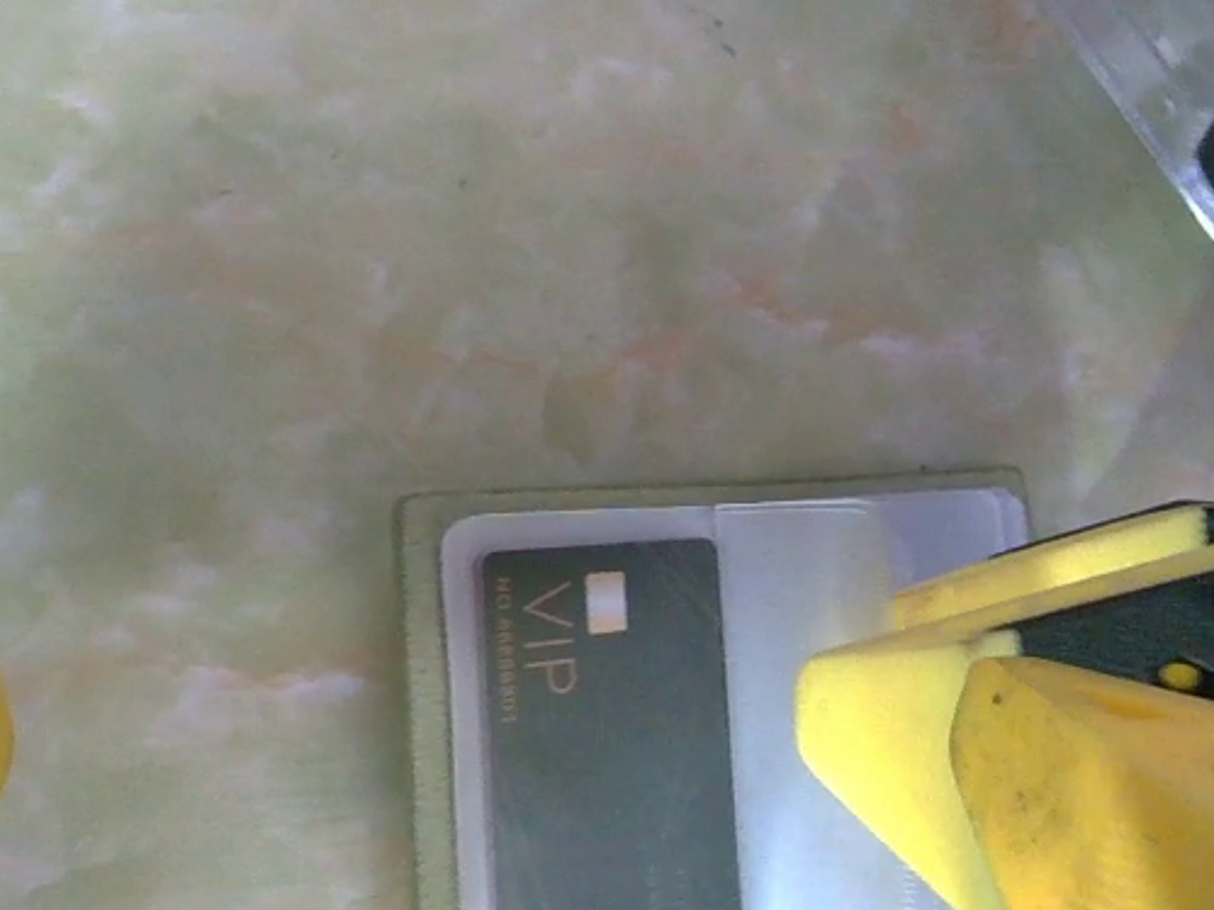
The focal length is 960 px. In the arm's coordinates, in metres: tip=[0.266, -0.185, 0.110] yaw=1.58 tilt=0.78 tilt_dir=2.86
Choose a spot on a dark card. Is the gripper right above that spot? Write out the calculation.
Dark card: at (609, 767)
Where the gripper would land: (344, 608)
Offset right in the image ≈ 0.053 m
Offset up in the image ≈ -0.029 m
Image right, in the arm's axes = (cos(yaw), sin(yaw)) = (cos(1.58), sin(1.58)) = (-0.009, 1.000)
Image up, in the arm's axes = (-sin(yaw), cos(yaw)) = (-1.000, -0.009)
Move = offset right × image right + offset up × image up = 0.053 × (-0.009, 1.000) + (-0.029) × (-1.000, -0.009) = (0.029, 0.053) m
Goal = tip + move = (0.266, -0.185) + (0.029, 0.053) = (0.295, -0.132) m
Length of the move = √(0.029² + 0.053²) = 0.060 m
Lined up (within 0.02 m)? 0.060 ≥ 0.02, so no
